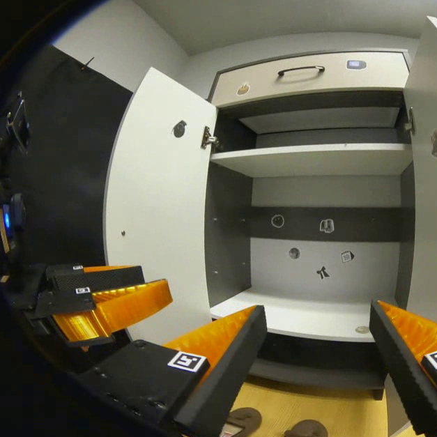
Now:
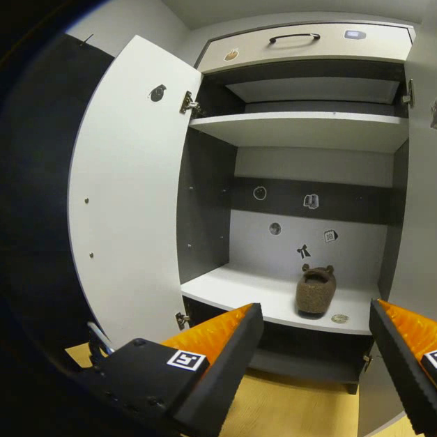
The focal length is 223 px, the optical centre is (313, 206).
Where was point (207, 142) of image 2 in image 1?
[226, 175]
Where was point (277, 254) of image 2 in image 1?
[297, 276]
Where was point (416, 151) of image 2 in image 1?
[420, 173]
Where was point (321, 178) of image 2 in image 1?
[334, 204]
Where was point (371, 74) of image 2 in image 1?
[373, 103]
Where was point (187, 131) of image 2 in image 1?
[209, 165]
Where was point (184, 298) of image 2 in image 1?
[212, 321]
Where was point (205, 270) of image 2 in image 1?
[230, 294]
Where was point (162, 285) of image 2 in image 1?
[193, 309]
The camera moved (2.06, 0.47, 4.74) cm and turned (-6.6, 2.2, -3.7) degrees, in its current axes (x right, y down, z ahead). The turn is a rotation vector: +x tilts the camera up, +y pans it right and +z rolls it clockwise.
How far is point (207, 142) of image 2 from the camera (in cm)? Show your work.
Same point in image 1: (226, 175)
Lens distortion: too large to triangulate
Depth by eye ~ 53.0 cm
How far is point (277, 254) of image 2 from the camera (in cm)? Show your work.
Same point in image 1: (297, 276)
Lens distortion: too large to triangulate
Depth by eye ~ 68.0 cm
